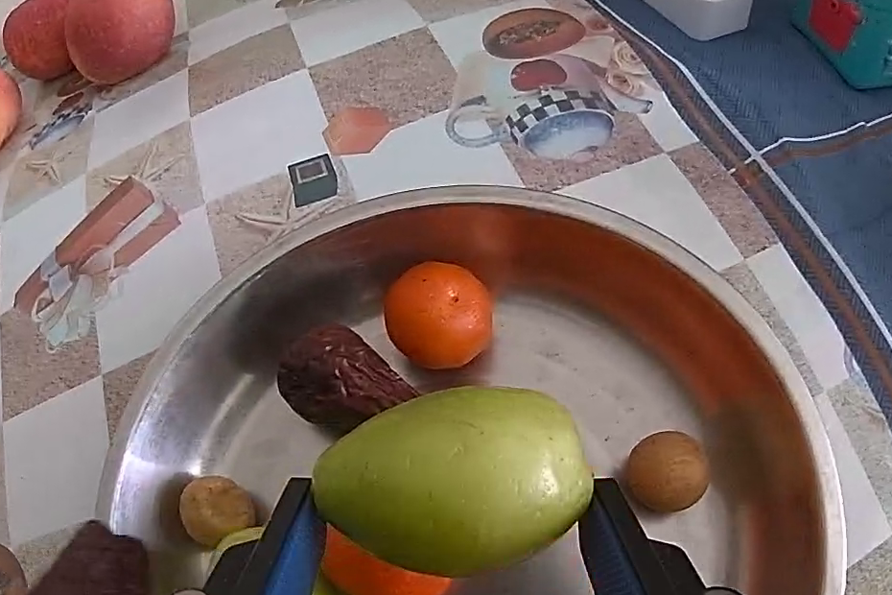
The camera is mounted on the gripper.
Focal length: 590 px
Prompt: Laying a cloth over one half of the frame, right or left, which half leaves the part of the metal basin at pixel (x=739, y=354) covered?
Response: right

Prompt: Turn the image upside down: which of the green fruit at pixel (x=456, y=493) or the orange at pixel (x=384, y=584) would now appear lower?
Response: the green fruit

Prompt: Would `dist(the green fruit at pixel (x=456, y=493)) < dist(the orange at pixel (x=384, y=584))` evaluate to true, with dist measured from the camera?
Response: yes

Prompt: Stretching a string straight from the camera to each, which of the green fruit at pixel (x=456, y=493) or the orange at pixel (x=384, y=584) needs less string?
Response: the green fruit

